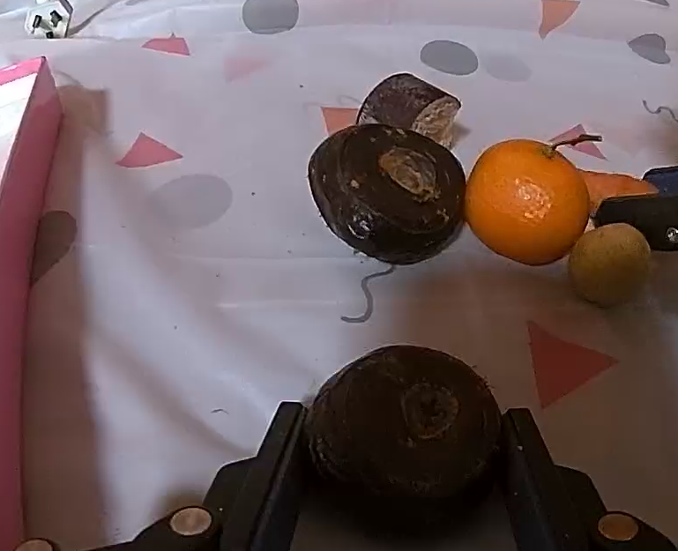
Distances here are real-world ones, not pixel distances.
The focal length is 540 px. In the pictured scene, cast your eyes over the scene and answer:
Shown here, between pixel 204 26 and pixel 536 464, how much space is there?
278mm

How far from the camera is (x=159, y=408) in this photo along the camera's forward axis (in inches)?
4.96

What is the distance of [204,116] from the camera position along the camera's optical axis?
0.223 meters

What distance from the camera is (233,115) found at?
224mm

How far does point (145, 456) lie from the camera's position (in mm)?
117

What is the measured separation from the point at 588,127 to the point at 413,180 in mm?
125

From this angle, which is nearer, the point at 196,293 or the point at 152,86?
the point at 196,293

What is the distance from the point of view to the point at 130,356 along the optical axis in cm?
13.5

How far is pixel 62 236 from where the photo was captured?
6.42 inches

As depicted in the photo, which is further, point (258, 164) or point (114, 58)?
point (114, 58)

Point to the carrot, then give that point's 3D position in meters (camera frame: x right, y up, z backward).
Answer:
(614, 184), at (0.092, 0.031, -0.163)

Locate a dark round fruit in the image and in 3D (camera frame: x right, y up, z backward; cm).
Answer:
[405,422], at (1.3, -3.0, -10.6)

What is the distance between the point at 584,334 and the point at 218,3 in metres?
0.258

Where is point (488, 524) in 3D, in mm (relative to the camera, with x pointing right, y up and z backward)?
(31, -55, -106)

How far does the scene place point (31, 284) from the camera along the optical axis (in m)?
0.149

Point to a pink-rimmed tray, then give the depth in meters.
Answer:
(2,281), 0.124 meters

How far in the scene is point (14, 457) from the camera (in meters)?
0.107

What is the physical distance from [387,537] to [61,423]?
0.084m

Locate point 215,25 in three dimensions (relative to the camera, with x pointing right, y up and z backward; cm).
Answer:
(-7.2, 13.9, -27.5)

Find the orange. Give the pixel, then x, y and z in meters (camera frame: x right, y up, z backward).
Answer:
(526, 202), at (0.054, 0.022, -0.150)

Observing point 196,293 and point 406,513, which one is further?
point 196,293
